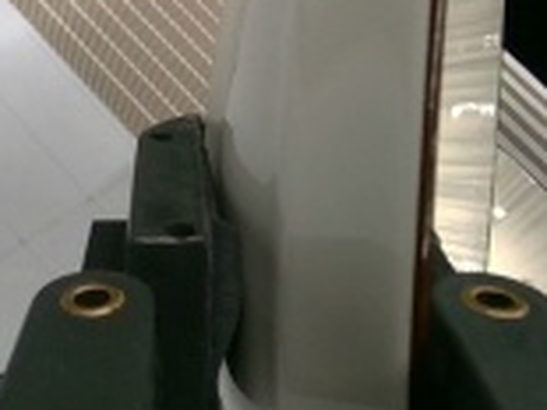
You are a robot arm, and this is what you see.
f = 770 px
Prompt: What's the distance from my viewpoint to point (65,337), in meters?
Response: 0.068

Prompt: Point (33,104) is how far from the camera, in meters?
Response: 0.239

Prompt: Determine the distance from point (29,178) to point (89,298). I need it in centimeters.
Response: 15.9

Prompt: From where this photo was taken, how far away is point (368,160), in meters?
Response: 0.071

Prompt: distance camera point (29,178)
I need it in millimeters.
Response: 223

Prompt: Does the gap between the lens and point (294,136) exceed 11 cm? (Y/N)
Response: N.

